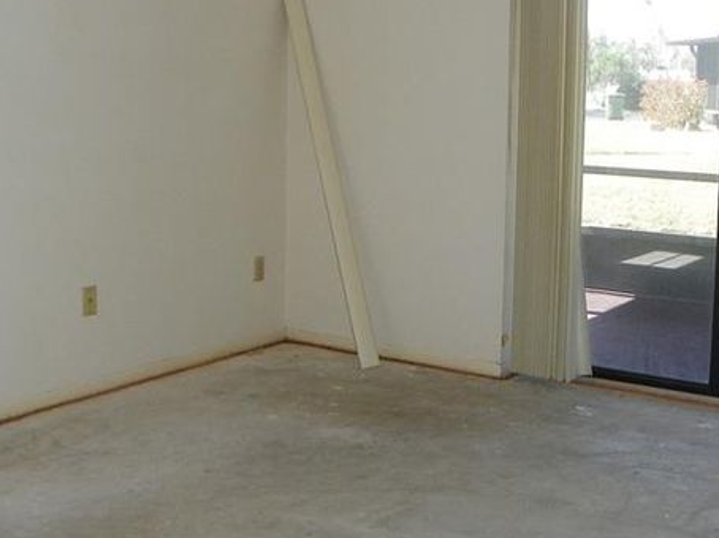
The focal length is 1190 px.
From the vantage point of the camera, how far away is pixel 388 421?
4.62 m

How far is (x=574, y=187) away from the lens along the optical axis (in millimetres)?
5011

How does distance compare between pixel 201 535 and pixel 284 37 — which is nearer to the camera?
pixel 201 535

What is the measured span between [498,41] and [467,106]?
1.03 ft

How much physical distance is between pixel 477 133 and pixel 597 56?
61cm

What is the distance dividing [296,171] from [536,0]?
1473 millimetres

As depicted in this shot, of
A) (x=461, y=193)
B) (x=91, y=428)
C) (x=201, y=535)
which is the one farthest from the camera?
(x=461, y=193)

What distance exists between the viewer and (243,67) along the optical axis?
17.8ft

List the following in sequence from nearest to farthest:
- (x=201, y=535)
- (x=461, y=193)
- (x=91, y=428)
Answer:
(x=201, y=535) → (x=91, y=428) → (x=461, y=193)

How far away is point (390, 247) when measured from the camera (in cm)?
552

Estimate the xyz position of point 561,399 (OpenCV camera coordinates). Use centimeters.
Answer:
(83, 53, 494)

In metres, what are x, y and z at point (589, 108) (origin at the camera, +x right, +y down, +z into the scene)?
(0.98, -0.69, 5.06)

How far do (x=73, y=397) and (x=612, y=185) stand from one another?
2405 millimetres

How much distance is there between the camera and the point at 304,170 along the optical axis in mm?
5754

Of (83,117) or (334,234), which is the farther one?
(334,234)

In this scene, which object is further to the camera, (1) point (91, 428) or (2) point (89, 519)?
(1) point (91, 428)

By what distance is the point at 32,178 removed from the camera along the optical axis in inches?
177

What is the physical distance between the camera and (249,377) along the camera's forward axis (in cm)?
520

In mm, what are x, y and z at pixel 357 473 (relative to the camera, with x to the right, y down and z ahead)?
(-9, 687, 4040)

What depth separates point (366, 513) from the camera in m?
3.70

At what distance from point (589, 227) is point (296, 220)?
1.45 m

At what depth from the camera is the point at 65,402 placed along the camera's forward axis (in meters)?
4.75

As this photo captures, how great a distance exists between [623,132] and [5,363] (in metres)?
2.67
